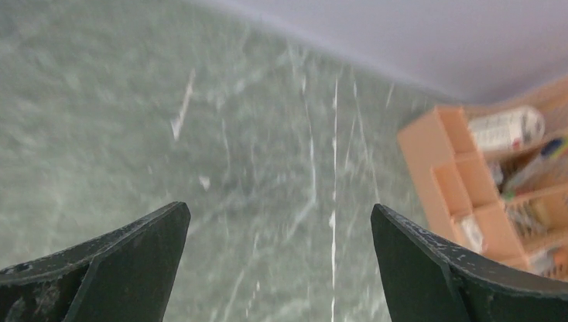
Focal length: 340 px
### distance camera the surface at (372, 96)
58.5 cm

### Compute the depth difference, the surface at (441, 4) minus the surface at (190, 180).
9.7 cm

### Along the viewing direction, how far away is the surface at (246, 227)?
40.2 cm

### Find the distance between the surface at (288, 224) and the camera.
42.6 cm

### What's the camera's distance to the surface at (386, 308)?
43.8 cm

